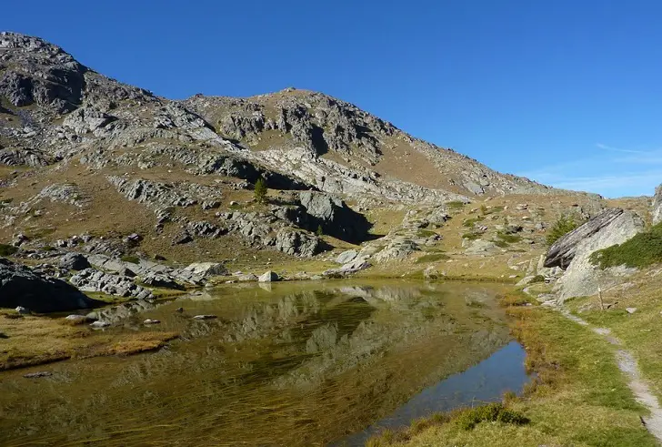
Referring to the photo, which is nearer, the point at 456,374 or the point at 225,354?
the point at 456,374

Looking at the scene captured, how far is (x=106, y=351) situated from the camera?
34.5m

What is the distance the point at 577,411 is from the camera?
1712 cm

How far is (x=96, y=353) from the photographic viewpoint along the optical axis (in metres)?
34.3

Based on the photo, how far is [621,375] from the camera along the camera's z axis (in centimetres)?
2100

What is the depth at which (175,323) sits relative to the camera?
47.7m

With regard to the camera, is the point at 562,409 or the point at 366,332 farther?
the point at 366,332

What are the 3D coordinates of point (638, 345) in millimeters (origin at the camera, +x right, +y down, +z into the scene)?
(19454, 7701, 24828)

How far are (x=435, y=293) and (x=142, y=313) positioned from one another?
4575cm

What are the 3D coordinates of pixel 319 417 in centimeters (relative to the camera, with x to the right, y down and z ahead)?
(-58, 988, 2005)

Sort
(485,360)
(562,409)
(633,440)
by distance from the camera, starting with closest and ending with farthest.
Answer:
(633,440) → (562,409) → (485,360)

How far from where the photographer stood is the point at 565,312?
40.3 meters

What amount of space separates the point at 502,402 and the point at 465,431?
5103 millimetres

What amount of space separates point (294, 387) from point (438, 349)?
13658 millimetres

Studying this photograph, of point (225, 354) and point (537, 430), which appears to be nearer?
point (537, 430)

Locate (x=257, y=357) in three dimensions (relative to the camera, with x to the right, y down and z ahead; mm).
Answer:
(-5916, 10803, 31750)

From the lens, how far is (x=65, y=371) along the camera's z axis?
2984 centimetres

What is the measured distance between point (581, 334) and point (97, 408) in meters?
33.8

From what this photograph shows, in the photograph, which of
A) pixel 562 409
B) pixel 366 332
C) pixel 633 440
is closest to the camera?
pixel 633 440

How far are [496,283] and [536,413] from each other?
62.8 m

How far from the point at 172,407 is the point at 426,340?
71.5ft

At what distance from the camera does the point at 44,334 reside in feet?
135

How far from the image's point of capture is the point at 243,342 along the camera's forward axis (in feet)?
121
